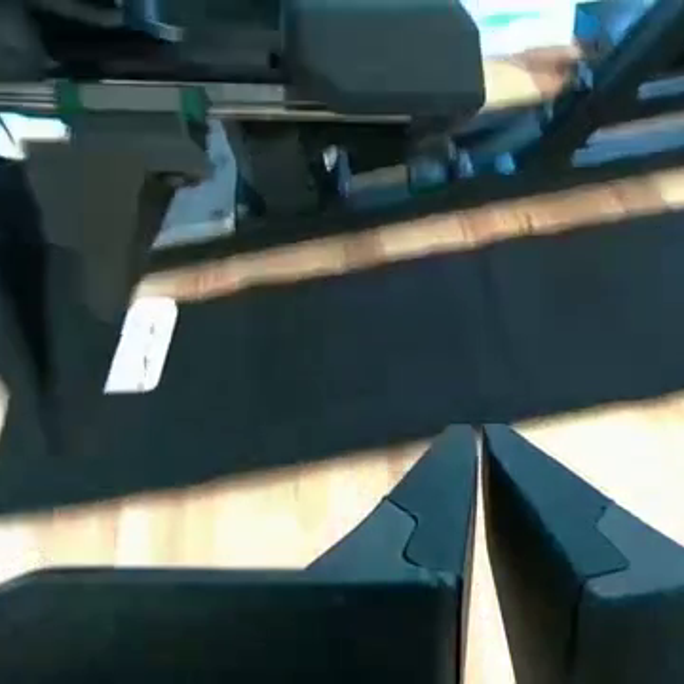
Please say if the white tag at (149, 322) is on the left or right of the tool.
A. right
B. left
B.
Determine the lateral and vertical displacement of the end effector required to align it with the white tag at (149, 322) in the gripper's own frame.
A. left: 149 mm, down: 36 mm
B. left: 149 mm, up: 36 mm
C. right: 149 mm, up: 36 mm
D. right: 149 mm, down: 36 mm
A.
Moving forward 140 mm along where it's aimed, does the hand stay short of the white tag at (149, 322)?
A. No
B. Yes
B.
